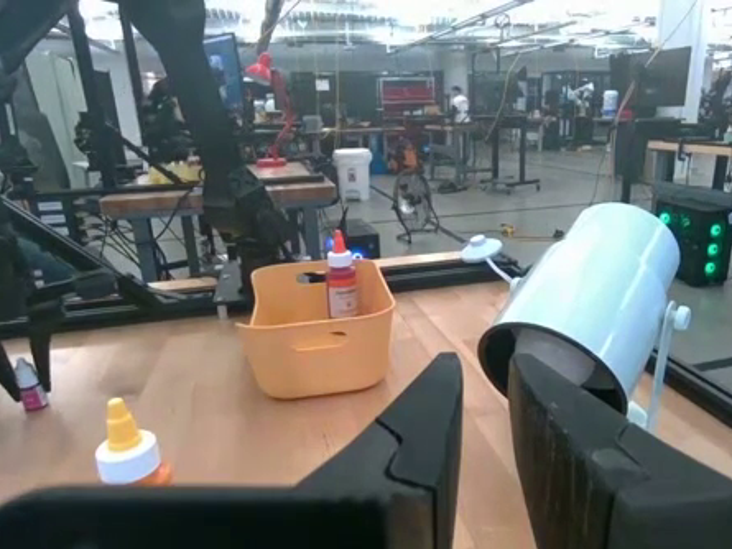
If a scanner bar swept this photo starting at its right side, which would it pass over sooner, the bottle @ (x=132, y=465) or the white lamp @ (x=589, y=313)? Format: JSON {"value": "the white lamp"}
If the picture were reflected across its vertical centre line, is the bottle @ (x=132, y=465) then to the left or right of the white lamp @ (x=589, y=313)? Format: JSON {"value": "right"}
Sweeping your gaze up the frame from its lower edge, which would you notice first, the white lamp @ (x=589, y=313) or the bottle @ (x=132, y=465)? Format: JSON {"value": "the bottle"}
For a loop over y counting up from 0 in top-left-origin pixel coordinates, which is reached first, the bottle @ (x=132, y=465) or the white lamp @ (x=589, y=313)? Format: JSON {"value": "the white lamp"}
